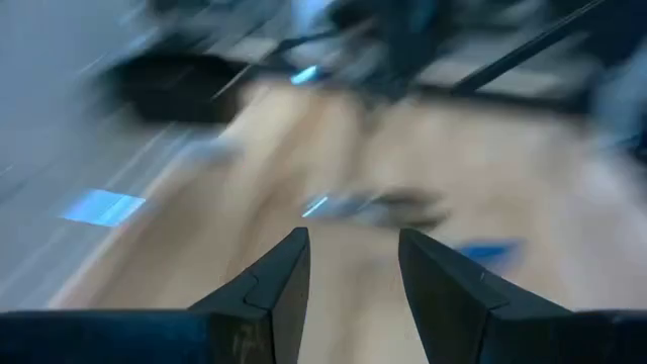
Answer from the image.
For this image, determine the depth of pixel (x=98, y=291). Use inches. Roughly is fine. 11 inches
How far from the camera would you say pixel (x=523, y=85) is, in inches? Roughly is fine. 24 inches
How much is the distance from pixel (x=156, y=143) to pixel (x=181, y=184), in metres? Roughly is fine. 0.06 metres
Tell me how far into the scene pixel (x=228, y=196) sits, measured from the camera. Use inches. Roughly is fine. 15 inches
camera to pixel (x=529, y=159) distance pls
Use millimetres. 482 millimetres
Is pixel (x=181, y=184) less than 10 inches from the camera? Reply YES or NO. NO
